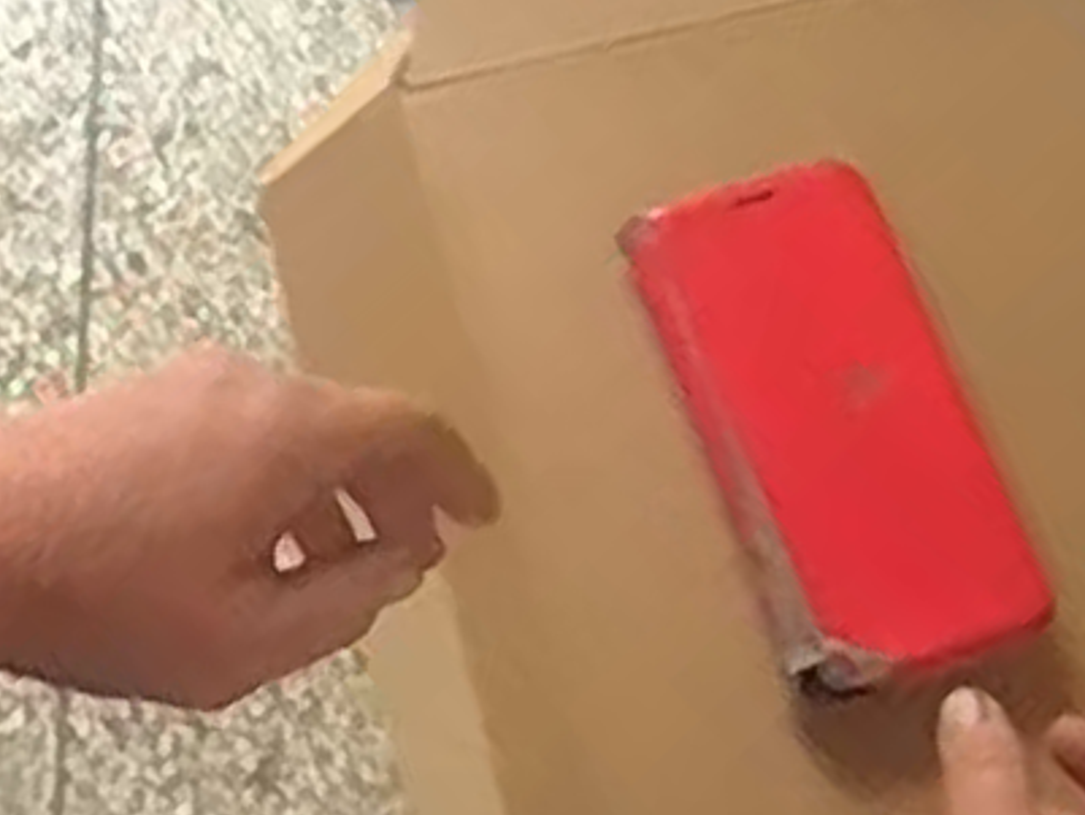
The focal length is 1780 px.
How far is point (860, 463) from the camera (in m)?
0.549
